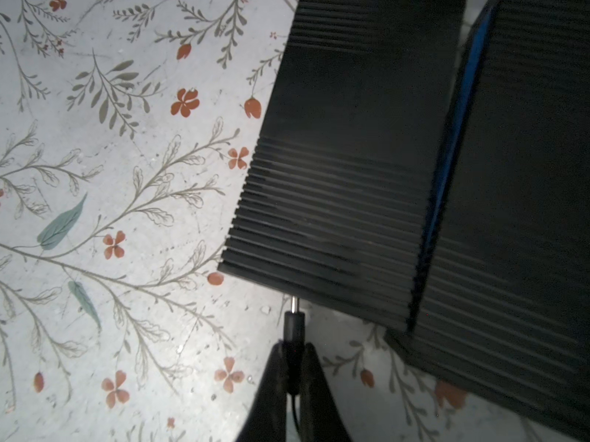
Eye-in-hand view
> Work out how far the point at (x=232, y=28) is from the camera's viewpoint.
a. 0.14 m b. 0.09 m c. 0.03 m d. 0.05 m
a
> Work out how far the point at (x=383, y=358) is from the camera's viewpoint.
a. 0.04 m b. 0.06 m c. 0.16 m d. 0.10 m
d
> Roughly how far is the point at (x=232, y=28) from the point at (x=194, y=358) in the actual scene?
a. 0.16 m b. 0.27 m c. 0.10 m
a
> What's the distance to the point at (x=31, y=108) from the camera position?
a. 0.07 m b. 0.15 m
b
> Find the depth of the point at (x=194, y=358).
a. 0.11 m b. 0.18 m c. 0.07 m
a
> Determine the additional camera distance of the point at (x=44, y=377) over the point at (x=562, y=137).
a. 0.07 m b. 0.04 m
b
> Find the depth of the point at (x=196, y=72).
a. 0.33 m b. 0.52 m c. 0.14 m d. 0.21 m
c
